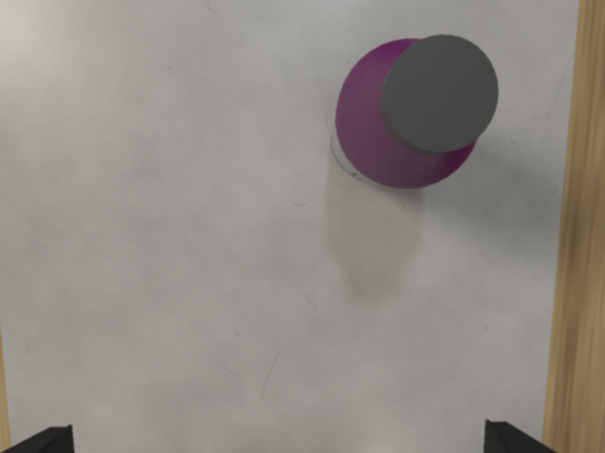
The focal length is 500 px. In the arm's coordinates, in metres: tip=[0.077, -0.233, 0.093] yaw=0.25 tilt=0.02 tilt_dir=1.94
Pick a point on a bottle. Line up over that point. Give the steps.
Bottle: pixel (415, 110)
Spot straight below the gripper: (302, 293)
Offset right in the image ≈ 0.037 m
Offset up in the image ≈ 0.087 m
Image right, in the arm's axes = (cos(yaw), sin(yaw)) = (cos(0.25), sin(0.25)) = (0.969, 0.247)
Image up, in the arm's axes = (-sin(yaw), cos(yaw)) = (-0.247, 0.969)
Move = offset right × image right + offset up × image up = 0.037 × (0.969, 0.247) + 0.087 × (-0.247, 0.969) = (0.014, 0.093) m
Goal = tip + move = (0.077, -0.233) + (0.014, 0.093) = (0.091, -0.140) m
Length of the move = √(0.014² + 0.093²) = 0.094 m
Lined up already (within 0.02 m)? 0.094 ≥ 0.02, so no
